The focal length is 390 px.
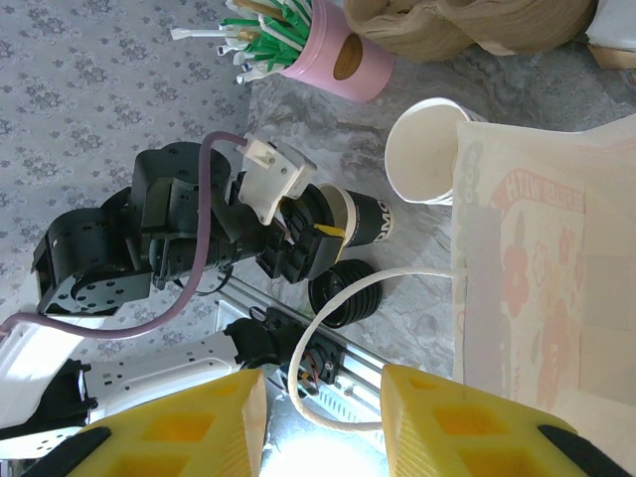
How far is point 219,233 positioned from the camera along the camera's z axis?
350 mm

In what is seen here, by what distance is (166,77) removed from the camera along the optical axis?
2.465 ft

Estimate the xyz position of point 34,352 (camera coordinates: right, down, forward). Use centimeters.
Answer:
(-24.8, 9.9, 33.4)

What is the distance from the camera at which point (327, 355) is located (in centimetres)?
63.2

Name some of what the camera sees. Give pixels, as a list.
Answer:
- round black plastic lid (344, 297)

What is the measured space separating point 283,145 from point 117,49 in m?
0.513

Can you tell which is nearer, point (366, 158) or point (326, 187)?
point (326, 187)

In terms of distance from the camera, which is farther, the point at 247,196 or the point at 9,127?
the point at 9,127

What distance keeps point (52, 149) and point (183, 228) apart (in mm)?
501

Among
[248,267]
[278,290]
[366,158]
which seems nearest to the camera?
[366,158]

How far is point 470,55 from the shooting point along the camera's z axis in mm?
467

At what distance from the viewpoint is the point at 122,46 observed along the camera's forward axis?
690mm

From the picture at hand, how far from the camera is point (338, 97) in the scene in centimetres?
63.1

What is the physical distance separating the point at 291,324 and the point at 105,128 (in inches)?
19.24

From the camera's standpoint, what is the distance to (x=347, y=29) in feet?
1.575

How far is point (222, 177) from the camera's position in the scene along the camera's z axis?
1.030ft

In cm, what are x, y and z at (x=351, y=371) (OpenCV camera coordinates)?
(5.0, 20.8, 60.9)

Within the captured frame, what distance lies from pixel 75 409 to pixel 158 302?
0.417 meters
